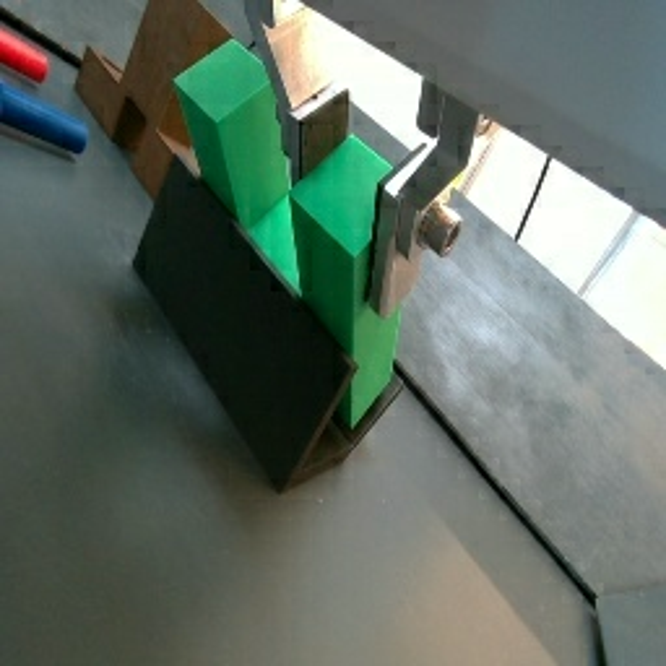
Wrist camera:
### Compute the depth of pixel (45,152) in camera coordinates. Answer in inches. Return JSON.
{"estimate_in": 8.9}

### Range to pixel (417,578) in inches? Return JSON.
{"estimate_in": 7.0}

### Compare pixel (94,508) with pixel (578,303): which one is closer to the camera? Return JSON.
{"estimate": "pixel (94,508)"}

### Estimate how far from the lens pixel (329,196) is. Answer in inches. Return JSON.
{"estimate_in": 5.1}

